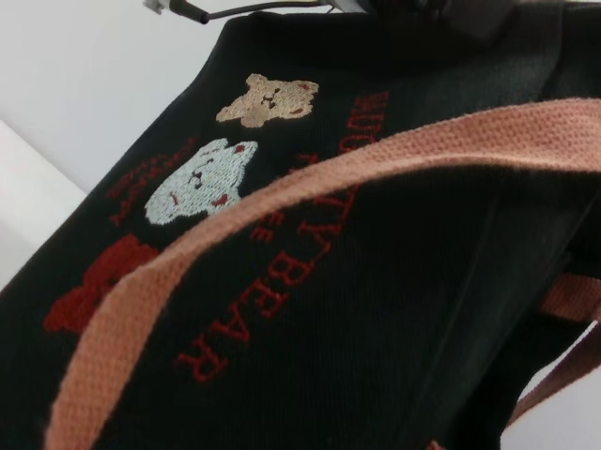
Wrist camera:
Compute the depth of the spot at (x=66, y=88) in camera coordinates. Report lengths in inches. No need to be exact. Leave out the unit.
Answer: 27
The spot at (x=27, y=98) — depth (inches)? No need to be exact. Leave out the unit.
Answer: 27
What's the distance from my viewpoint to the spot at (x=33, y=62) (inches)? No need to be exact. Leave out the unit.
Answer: 26
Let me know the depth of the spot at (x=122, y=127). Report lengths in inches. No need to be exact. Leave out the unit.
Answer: 27
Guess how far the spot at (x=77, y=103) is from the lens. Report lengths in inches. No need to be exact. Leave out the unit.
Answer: 27
